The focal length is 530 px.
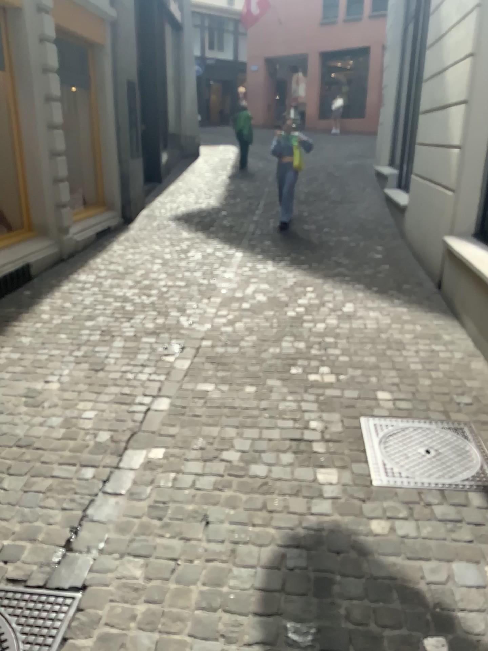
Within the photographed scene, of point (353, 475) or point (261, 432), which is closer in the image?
point (353, 475)

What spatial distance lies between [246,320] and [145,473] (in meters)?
2.13

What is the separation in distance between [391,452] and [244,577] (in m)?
1.06

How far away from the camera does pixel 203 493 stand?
2373 millimetres

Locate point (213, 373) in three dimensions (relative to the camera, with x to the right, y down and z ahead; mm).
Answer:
(-195, 367, 3512)

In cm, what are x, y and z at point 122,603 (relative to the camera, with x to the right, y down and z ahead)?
(-42, 98, 182)

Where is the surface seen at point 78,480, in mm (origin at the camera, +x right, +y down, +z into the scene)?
(-760, 751, 2455)

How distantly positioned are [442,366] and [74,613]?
267 centimetres

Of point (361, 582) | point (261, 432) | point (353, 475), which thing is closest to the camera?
point (361, 582)

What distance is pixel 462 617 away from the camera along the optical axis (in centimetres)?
175

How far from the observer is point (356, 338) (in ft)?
13.2

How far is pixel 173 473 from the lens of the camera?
2516 millimetres

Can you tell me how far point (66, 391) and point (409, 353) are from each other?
232cm

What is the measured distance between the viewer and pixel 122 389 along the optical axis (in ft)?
10.8

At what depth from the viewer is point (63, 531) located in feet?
7.04

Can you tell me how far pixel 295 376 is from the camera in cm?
347

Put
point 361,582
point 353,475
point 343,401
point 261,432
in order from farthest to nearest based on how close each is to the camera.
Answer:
1. point 343,401
2. point 261,432
3. point 353,475
4. point 361,582

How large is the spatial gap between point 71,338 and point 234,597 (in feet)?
8.78

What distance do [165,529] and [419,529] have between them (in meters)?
1.03

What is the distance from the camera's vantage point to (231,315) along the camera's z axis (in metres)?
4.58

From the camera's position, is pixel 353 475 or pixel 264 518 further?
pixel 353 475

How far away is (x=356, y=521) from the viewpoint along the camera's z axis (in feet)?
7.17

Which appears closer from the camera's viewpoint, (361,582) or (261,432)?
(361,582)
